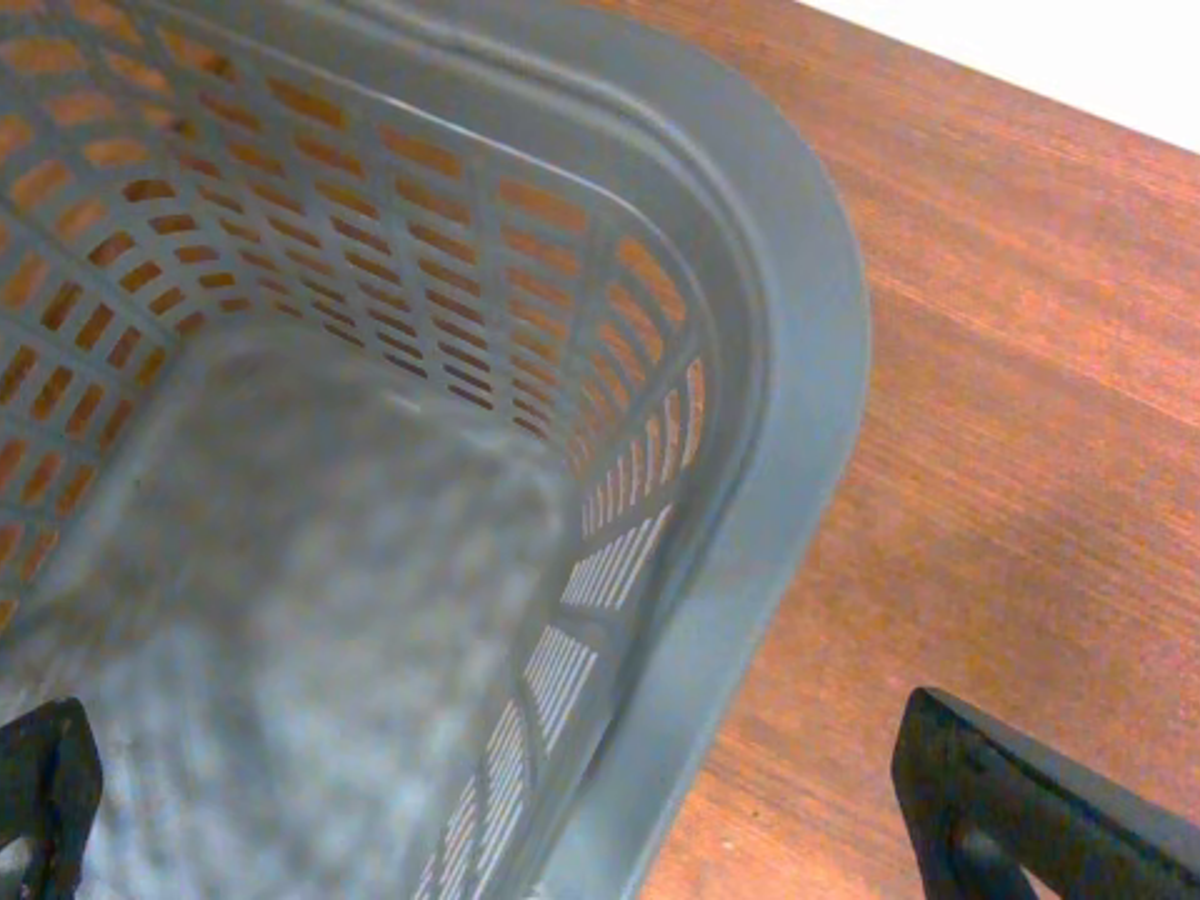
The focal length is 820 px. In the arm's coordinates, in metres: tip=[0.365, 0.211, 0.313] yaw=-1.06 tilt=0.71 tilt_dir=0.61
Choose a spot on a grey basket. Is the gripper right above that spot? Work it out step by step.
Grey basket: at (31, 186)
Spot straight below the gripper: (556, 677)
Error right in the image ≈ -0.192 m
Error up in the image ≈ 0.180 m
Image right, in the arm's axes = (cos(yaw), sin(yaw)) = (cos(-1.06), sin(-1.06)) = (0.489, -0.872)
Image up, in the arm's axes = (-sin(yaw), cos(yaw)) = (0.872, 0.489)
Move = error right × image right + error up × image up = -0.192 × (0.489, -0.872) + 0.180 × (0.872, 0.489) = (0.063, 0.255) m
New position = tip + move = (0.365, 0.211) + (0.063, 0.255) = (0.428, 0.466) m
Distance to move = √(0.063² + 0.255²) = 0.263 m
Lined up (within 0.02 m)? 0.263 ≥ 0.02, so no
